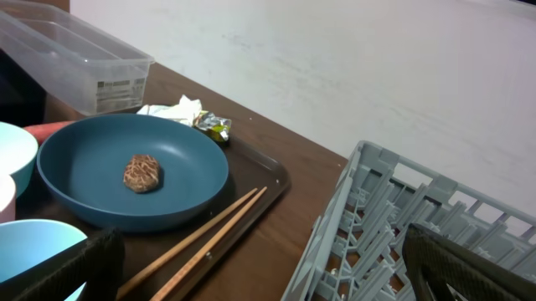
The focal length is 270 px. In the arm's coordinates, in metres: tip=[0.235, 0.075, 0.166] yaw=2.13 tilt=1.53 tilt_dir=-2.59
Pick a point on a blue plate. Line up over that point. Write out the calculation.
Blue plate: pixel (85, 155)
Where the gripper would land: below the image
Error right in the image ~ -0.194 m
Error up in the image ~ 0.229 m
Image right, in the arm's axes = (cos(yaw), sin(yaw)) = (cos(2.13), sin(2.13)) = (-0.531, 0.848)
Image up, in the arm's axes = (-sin(yaw), cos(yaw)) = (-0.848, -0.531)
Move = error right * image right + error up * image up = -0.194 * (-0.531, 0.848) + 0.229 * (-0.848, -0.531) = (-0.091, -0.286) m
Target = tip + move = (0.235, 0.075) + (-0.091, -0.286) = (0.144, -0.211) m
Length of the move = sqrt((-0.091)**2 + (-0.286)**2) = 0.300 m
Lined up before moving (within 0.02 m)? 0.300 >= 0.02, so no
